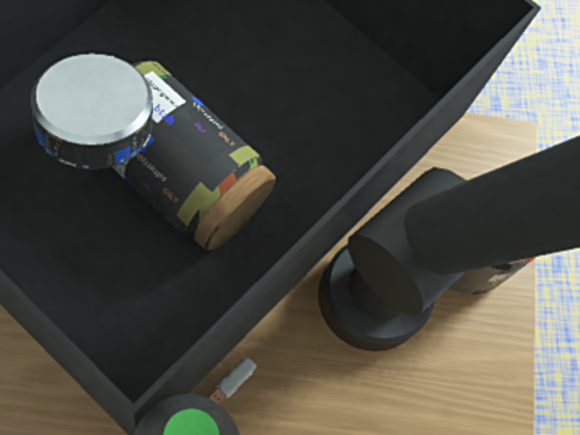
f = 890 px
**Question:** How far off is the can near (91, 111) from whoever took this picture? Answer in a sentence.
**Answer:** The can near (91, 111) has a depth from the camera of 61.0 cm.

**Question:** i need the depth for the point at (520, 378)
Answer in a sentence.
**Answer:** Looking through the camera, the point at (520, 378) is about 73.0 cm away.

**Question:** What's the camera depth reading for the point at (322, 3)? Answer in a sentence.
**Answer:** Relative to the camera, the point at (322, 3) sits at a depth of 82.4 cm.

